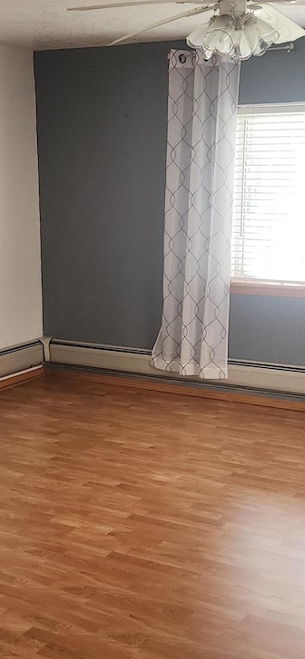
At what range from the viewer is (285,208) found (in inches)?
213

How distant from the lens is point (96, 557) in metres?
3.22

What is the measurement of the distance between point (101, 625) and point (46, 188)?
418 cm

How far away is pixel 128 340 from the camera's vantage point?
20.0 ft

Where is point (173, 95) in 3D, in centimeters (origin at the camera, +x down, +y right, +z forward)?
(-155, 14, 551)

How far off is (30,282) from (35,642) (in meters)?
4.01

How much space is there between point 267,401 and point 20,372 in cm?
188

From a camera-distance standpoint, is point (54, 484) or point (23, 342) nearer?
point (54, 484)

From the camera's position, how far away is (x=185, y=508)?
147 inches

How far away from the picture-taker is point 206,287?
18.2 ft

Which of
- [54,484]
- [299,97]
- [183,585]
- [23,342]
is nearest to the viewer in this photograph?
[183,585]

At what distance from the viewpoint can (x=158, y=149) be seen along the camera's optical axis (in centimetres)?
578

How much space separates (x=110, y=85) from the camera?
19.3 ft

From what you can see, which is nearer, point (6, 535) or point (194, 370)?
point (6, 535)

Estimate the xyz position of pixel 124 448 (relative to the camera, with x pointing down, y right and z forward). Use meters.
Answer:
(0.67, -0.16, 4.56)

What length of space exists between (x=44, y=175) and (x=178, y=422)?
2347 mm

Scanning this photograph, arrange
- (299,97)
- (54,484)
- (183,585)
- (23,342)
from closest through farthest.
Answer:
(183,585) < (54,484) < (299,97) < (23,342)

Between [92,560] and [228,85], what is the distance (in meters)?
3.35

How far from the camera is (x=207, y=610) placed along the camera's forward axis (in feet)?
9.33

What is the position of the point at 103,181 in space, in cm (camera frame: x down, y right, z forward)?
(-108, -37, 603)

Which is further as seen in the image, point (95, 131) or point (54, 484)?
point (95, 131)

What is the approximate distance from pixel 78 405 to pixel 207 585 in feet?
8.41

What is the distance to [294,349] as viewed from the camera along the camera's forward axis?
545 centimetres
